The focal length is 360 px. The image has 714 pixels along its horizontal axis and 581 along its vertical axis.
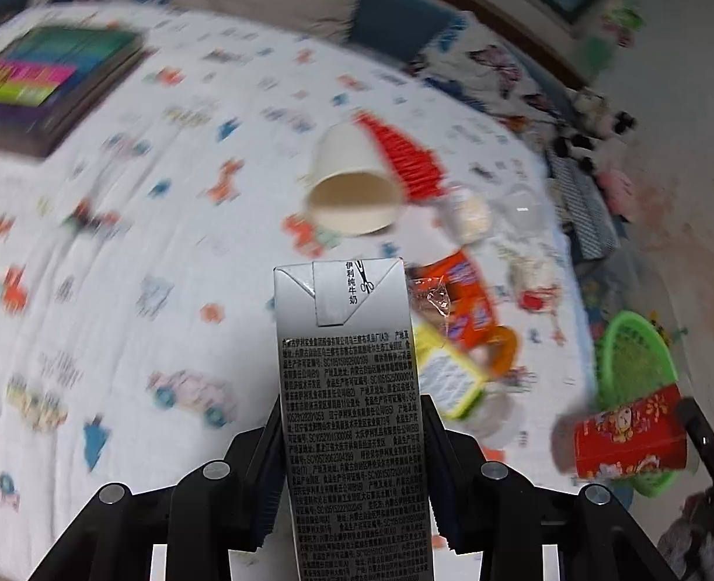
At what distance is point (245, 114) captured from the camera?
321 millimetres

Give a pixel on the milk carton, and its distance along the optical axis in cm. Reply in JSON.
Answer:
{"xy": [349, 413], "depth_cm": 9.6}

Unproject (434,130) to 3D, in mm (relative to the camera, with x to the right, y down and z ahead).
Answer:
(108, -223, 459)

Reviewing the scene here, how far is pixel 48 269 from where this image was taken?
17.8 cm

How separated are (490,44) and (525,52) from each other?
0.47 meters

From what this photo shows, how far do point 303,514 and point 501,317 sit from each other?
0.30 meters

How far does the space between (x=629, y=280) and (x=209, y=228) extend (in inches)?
39.04

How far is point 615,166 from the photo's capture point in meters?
1.05

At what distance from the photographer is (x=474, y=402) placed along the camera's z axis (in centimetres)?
20.8

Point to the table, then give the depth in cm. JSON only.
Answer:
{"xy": [90, 244], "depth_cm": 20.0}

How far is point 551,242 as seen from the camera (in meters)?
0.46

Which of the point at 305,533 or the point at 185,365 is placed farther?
the point at 185,365

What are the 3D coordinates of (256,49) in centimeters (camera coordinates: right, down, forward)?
(-13.4, -32.9, 39.4)

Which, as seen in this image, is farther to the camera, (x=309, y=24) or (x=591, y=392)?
(x=309, y=24)

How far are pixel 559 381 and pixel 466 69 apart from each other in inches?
42.28

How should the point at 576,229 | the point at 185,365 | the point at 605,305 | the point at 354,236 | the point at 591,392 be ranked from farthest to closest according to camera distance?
1. the point at 576,229
2. the point at 605,305
3. the point at 591,392
4. the point at 354,236
5. the point at 185,365

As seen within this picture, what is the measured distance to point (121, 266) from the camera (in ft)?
0.67

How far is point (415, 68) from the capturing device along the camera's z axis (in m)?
1.04

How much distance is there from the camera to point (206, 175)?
0.883ft
